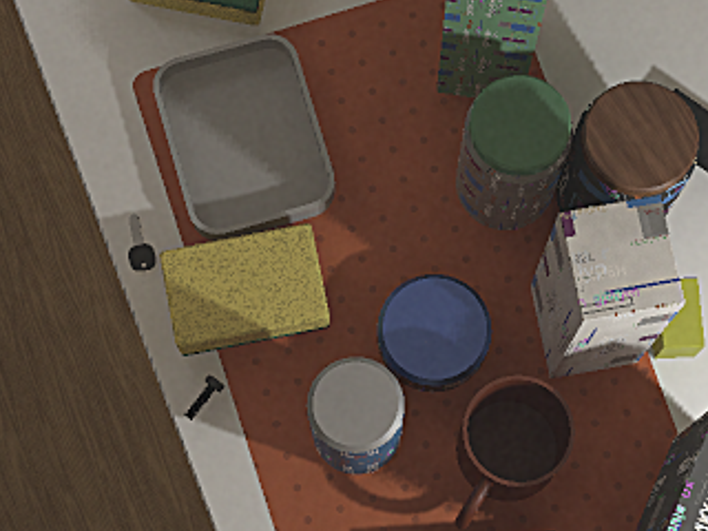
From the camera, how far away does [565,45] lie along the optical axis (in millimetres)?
1296

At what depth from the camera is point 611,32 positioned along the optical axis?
1.30m

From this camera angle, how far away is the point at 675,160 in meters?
1.12

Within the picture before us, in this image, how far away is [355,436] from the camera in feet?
3.60

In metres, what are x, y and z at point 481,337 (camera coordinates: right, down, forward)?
(0.094, 0.053, 1.201)

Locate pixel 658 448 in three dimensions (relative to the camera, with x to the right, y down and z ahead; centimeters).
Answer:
(22.9, 13.7, 121.4)

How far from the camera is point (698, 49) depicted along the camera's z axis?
1294mm

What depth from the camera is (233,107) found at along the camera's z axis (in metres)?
1.28

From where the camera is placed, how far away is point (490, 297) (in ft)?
4.08

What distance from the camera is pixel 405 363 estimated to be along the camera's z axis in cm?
119.7

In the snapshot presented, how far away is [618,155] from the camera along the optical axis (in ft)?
3.68
